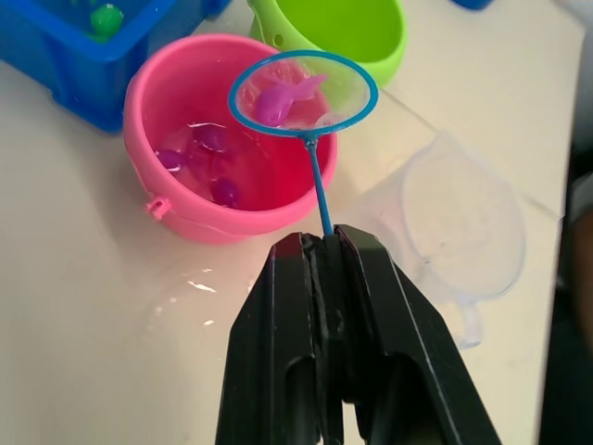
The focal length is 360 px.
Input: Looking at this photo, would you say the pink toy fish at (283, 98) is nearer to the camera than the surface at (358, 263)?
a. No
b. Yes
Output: a.
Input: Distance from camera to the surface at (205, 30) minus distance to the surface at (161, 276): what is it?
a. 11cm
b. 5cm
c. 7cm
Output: c.
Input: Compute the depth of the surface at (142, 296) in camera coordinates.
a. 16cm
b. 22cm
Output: b.
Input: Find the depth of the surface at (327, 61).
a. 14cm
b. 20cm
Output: b.
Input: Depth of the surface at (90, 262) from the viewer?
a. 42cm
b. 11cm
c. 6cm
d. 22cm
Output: d.
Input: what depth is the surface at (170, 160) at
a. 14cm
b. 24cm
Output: b.
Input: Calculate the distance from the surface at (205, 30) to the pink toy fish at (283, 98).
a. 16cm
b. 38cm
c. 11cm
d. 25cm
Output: a.
